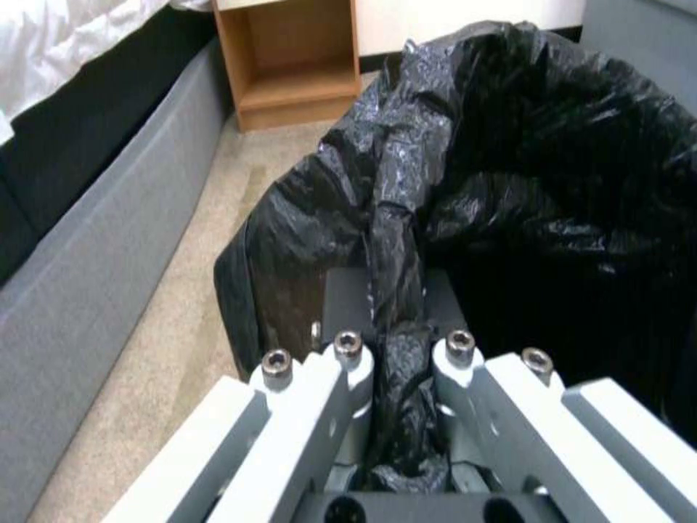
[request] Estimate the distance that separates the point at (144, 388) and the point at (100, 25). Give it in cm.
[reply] 45 cm
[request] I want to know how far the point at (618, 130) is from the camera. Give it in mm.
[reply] 161 mm
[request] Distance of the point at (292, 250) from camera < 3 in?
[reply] no
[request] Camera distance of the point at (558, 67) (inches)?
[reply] 6 in
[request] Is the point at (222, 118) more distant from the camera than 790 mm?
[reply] yes
